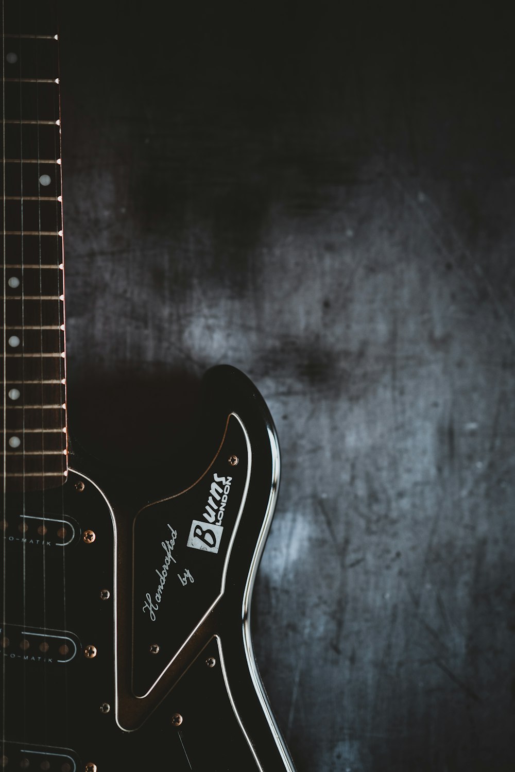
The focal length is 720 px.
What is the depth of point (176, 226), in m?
0.466
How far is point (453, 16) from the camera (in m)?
0.478
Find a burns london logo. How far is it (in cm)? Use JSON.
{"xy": [212, 517], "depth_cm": 37.1}
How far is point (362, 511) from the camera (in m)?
0.476
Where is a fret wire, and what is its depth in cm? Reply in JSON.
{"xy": [36, 474], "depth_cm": 36.9}
